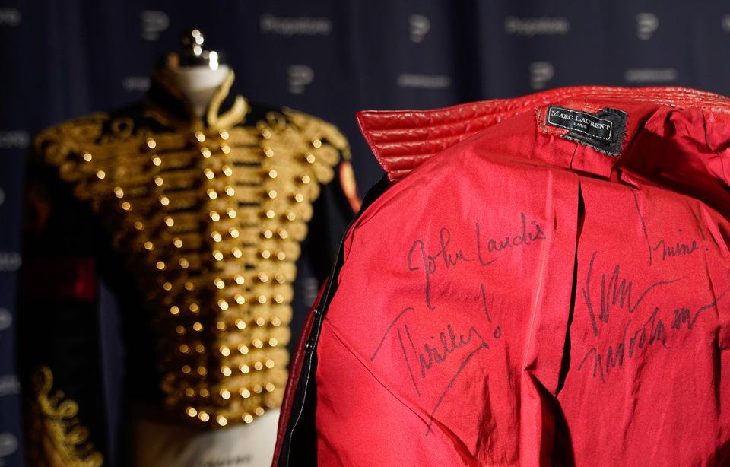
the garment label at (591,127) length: 0.085 metres.
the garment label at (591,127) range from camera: 1.190 metres.
